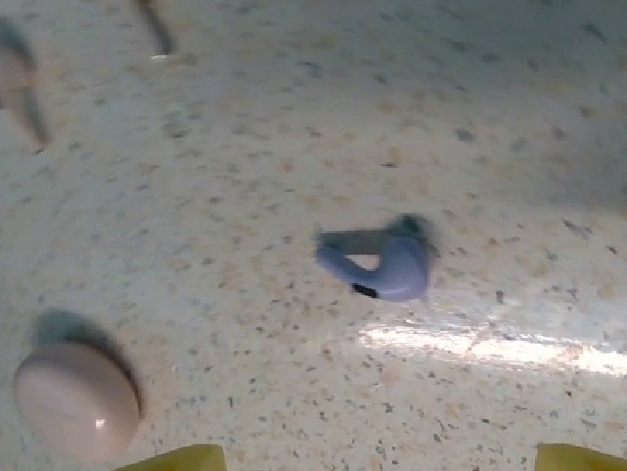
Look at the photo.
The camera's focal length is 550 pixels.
I'm wondering whether the shut pink case at [76, 399] is less wide than 36 mm.
Answer:
No.
Which would the camera see as farther away: the shut pink case at [76, 399] or the loose bud at [386, 267]?
Answer:
The shut pink case.
